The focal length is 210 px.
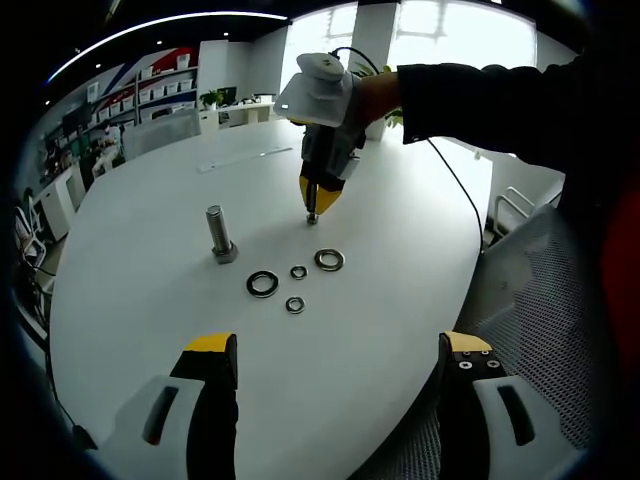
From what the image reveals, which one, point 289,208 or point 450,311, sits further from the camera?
point 289,208

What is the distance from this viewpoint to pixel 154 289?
0.18 m

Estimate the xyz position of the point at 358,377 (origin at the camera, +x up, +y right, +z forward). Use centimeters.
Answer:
(-11.1, 2.2, 15.2)

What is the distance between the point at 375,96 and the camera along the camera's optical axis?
0.19 metres

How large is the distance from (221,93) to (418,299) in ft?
11.89

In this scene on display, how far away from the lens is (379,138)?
2.795 feet

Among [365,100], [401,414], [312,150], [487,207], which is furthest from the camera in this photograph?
[487,207]

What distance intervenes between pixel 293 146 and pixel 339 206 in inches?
15.57

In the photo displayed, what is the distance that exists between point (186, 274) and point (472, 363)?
0.28 m

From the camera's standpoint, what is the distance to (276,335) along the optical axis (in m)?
0.17

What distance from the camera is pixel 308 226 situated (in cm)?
30.3

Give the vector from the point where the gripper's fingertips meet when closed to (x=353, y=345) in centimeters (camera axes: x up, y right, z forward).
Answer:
(-3.2, 1.6, 6.0)

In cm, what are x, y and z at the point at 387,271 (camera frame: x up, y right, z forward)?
(-3.2, 6.7, 25.1)

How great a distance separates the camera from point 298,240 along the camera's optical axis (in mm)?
276

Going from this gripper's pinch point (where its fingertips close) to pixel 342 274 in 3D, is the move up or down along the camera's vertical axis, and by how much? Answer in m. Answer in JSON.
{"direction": "up", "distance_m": 0.025}

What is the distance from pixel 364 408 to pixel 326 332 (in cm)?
7.9

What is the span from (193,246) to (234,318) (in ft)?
0.43

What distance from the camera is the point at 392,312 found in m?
0.21

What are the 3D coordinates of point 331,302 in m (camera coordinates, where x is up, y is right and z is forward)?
(-0.058, -0.001, 0.210)

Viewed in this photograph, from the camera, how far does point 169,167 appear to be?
1.526 ft

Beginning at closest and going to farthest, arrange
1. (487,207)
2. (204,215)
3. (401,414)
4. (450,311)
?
(401,414)
(450,311)
(204,215)
(487,207)

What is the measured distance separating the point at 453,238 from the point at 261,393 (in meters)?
0.36

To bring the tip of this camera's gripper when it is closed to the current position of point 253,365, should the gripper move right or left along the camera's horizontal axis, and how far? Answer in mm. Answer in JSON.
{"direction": "left", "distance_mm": 70}

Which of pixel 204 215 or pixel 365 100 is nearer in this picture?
pixel 365 100

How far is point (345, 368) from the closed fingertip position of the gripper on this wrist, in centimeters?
6.3

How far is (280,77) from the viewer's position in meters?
3.24

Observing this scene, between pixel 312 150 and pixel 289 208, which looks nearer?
pixel 312 150
